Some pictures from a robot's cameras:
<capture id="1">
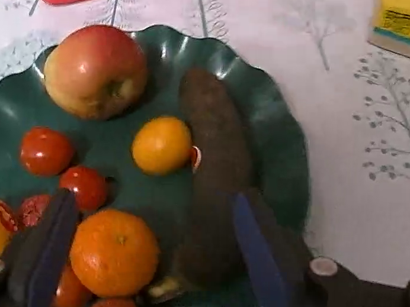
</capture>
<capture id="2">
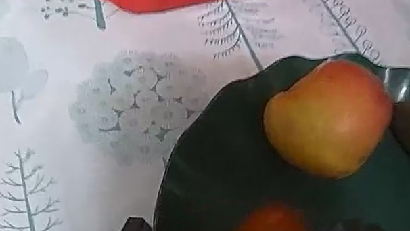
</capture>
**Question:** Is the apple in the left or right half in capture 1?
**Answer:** Left.

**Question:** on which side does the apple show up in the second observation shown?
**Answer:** Right.

